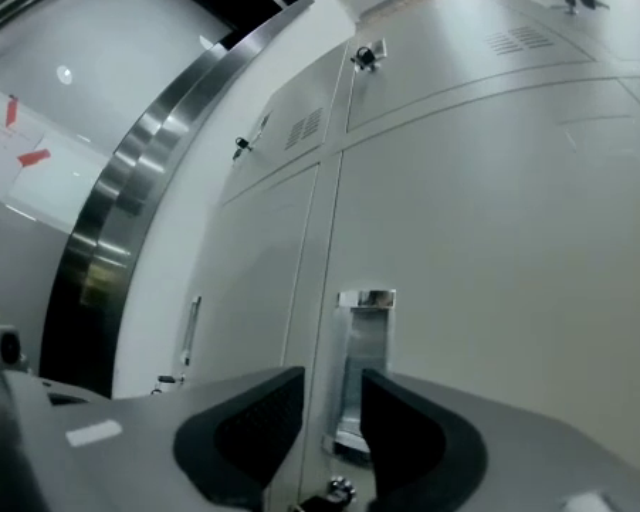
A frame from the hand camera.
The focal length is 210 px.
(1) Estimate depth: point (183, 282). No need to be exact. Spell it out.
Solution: Thirty-nine centimetres.
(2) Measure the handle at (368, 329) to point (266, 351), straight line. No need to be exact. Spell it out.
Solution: Eleven centimetres.
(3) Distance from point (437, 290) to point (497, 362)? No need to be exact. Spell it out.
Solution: Five centimetres.
